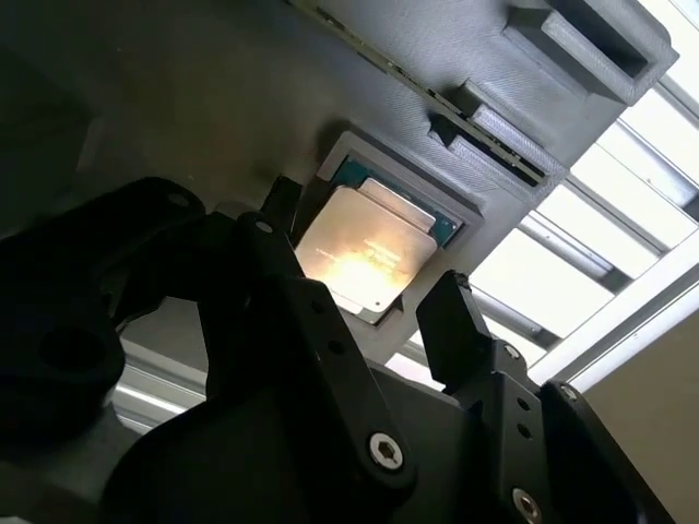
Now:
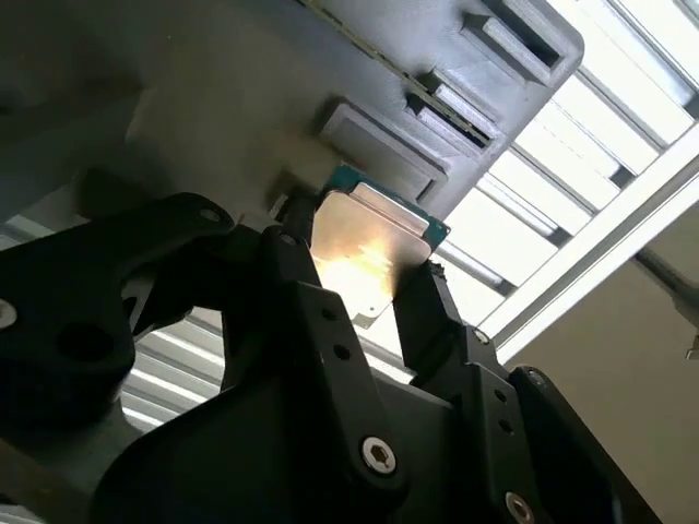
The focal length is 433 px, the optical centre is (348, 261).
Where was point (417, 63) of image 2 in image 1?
[443, 75]
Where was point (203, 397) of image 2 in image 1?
hidden
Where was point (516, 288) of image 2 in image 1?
[560, 340]
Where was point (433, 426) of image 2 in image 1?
on the gripper
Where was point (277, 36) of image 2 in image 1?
[259, 45]
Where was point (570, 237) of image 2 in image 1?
[630, 281]
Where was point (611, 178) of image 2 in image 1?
[685, 208]
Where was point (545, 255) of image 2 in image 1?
[598, 303]
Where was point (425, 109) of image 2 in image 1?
[459, 139]
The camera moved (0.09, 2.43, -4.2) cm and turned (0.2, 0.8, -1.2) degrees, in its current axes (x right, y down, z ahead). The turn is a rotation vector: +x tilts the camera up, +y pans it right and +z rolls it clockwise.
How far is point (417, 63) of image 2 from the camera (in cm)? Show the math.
Same point in image 1: (443, 75)
Lens distortion: small
With the camera's turn undone = (443, 75) rotated by (-0.2, -0.8, 1.2) degrees = (440, 79)
Shift in x = 440 - 417 = 23 px
Pixels from centre = 440 - 348 = 92 px
Depth = (focal length · move right - pixels from centre · move ahead) / shift = (433 · 0.09 - 92 · (-4.2)) / 23 = (38.97 - (-386.4)) / 23 = 425.37 / 23 = 18.5 cm
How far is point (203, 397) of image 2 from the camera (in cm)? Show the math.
Same point in image 1: hidden, so can't triangulate
Depth by eye ≈ 28.7 cm
